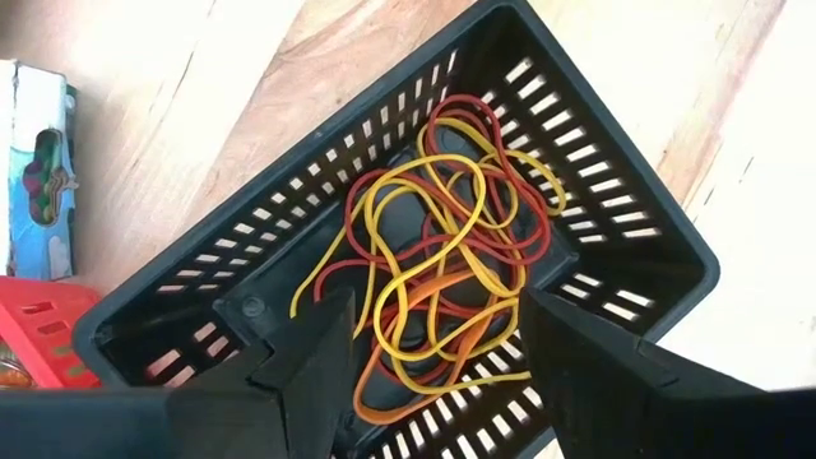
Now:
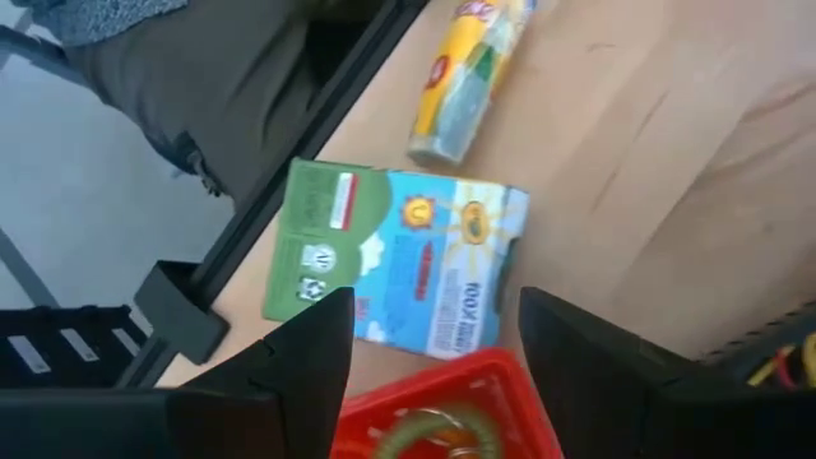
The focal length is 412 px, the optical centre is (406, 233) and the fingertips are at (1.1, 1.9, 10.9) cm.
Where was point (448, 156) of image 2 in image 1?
out of view
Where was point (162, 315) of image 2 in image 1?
out of view
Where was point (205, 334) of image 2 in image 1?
out of view
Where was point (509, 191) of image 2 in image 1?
[18, 70]
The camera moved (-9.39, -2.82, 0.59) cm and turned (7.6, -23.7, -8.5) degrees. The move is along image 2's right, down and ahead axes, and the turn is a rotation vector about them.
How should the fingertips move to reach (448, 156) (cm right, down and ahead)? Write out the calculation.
Same point in image 1: out of view, so can't triangulate
Estimated depth ≈ 17.6 cm
Right of the camera = (x - centre x) × depth / focal length = (448 - 406) × 17.6 / 412 = 1.8 cm
Down from the camera = (y - centre y) × depth / focal length = (156 - 233) × 17.6 / 412 = -3.3 cm
From the fingertips = (right, down, depth) - fingertips = (1.8, -3.3, 17.6) - (1.1, 1.9, 10.9) = (0.7, -5.2, 6.7) cm
Between the fingers? no
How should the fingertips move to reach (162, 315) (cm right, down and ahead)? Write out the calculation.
Same point in image 1: out of view, so can't triangulate
Estimated depth ≈ 23.0 cm
Right of the camera = (x - centre x) × depth / focal length = (162 - 406) × 23.0 / 412 = -13.6 cm
Down from the camera = (y - centre y) × depth / focal length = (315 - 233) × 23.0 / 412 = 4.6 cm
From the fingertips = (right, down, depth) - fingertips = (-13.6, 4.6, 23.0) - (1.1, 1.9, 10.9) = (-14.7, 2.7, 12.1) cm
Between the fingers? no
